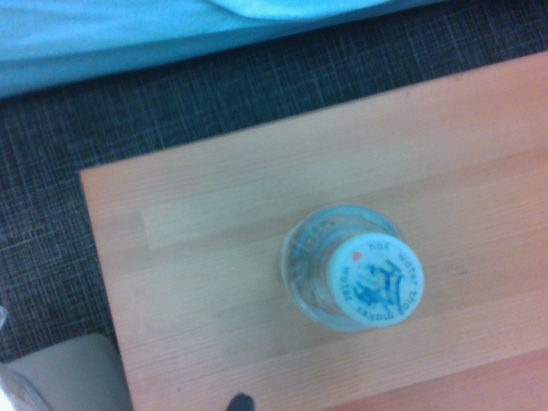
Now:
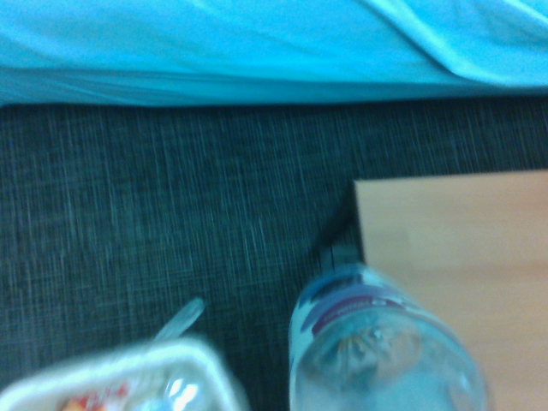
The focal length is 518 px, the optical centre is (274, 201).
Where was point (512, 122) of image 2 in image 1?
[373, 47]
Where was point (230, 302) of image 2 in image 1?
hidden
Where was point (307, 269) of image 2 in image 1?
hidden
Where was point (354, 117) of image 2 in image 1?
[209, 72]
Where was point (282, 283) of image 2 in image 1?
hidden
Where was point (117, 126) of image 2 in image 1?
out of view
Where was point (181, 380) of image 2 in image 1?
out of view
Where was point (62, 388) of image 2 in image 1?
out of view
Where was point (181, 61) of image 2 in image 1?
out of view
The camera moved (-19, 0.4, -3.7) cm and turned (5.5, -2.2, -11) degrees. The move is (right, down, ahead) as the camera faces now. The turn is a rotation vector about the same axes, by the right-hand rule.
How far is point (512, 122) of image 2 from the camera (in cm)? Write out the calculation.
In image 1: (373, 47)
Lens distortion: small
Without the rotation = (373, 47) rotated by (-5.5, 2.2, 11) degrees = (414, 121)
Shift in x = 414 - 512 = -98 px
Pixels from centre = 414 - 274 = 140 px
Depth = (focal length * move right - pixels from centre * move ahead) / shift = (518 * (-19) - 140 * (-3.7)) / (-98) = (-9842 - (-518)) / (-98) = -9324 / (-98) = 95.1 cm
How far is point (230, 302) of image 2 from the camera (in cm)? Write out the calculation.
In image 1: hidden, so can't triangulate
Depth ~ 91.2 cm
